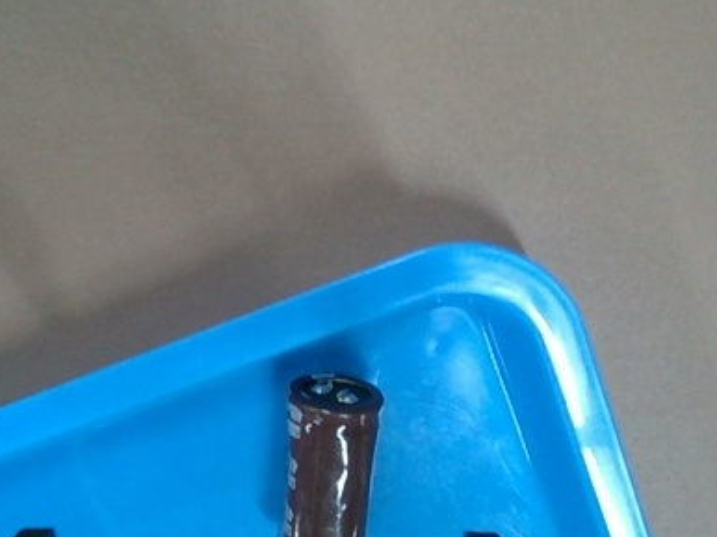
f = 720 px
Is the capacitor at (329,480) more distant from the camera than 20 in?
no
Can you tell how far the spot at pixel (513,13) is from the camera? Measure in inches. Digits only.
8.4
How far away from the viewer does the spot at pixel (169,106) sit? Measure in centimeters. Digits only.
21.5
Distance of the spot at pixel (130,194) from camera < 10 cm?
no
